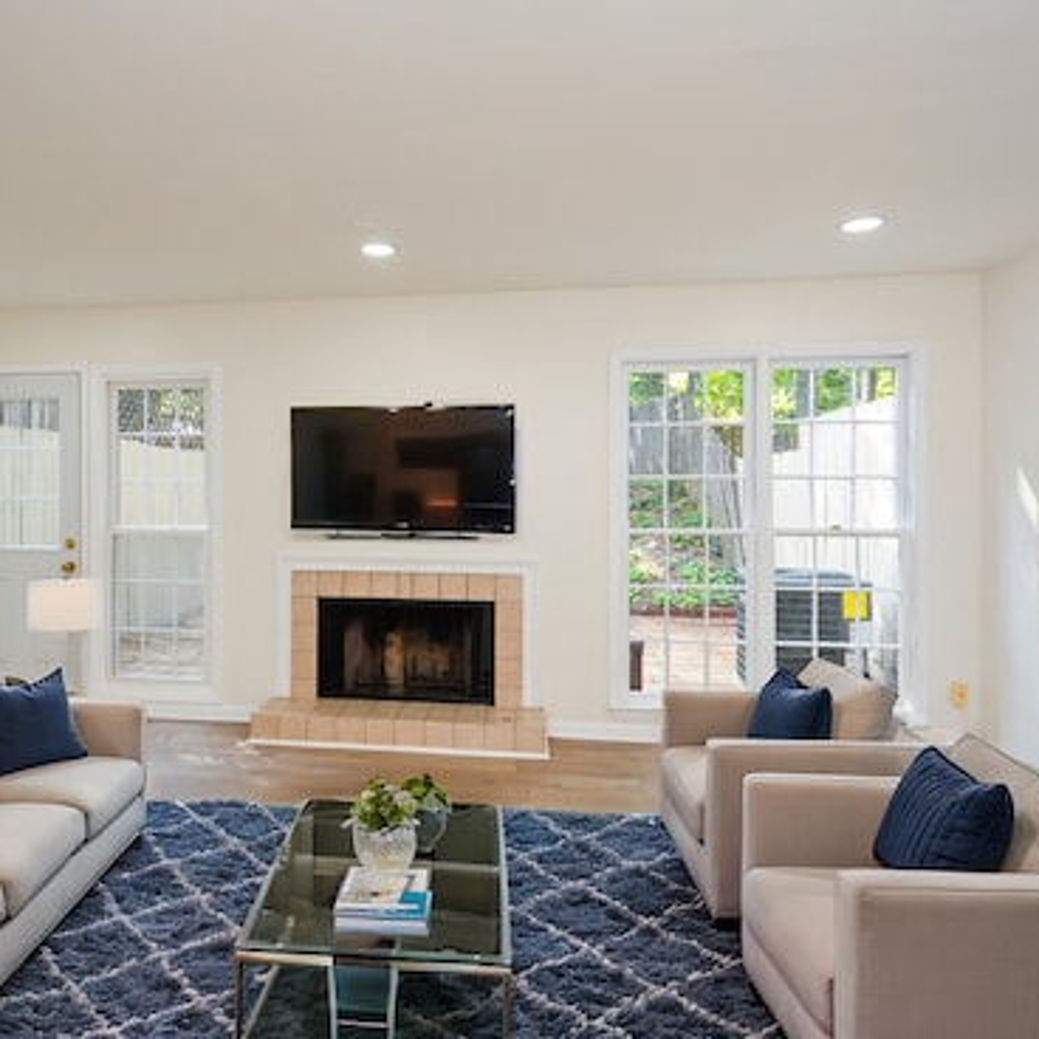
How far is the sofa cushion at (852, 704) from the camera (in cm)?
318.8
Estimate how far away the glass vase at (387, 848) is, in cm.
265.4
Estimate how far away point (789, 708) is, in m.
3.203
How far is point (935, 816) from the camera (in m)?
2.193
